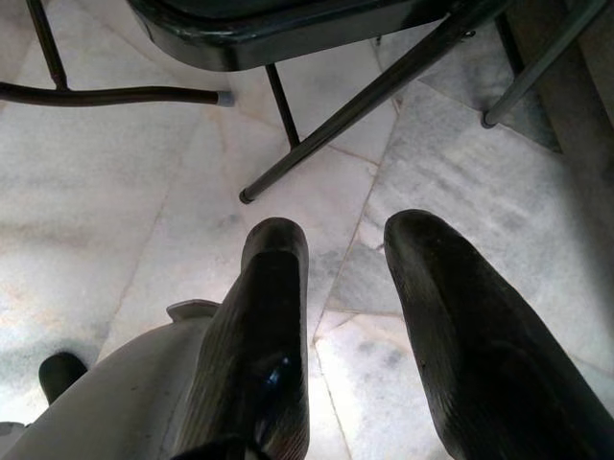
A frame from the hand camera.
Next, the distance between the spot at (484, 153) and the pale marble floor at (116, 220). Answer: 630 mm
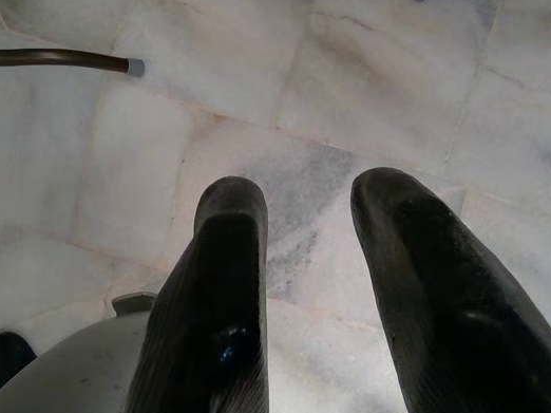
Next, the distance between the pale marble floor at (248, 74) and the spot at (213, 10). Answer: 119 mm
